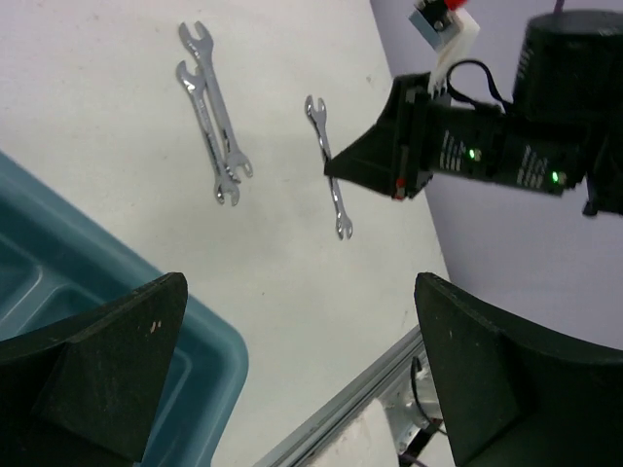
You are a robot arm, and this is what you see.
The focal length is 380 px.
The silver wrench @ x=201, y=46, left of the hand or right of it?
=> left
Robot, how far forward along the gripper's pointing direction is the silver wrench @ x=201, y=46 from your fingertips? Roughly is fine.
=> 35 centimeters
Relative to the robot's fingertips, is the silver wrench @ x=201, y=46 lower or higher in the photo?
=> higher
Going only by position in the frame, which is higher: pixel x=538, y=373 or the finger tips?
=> the finger tips
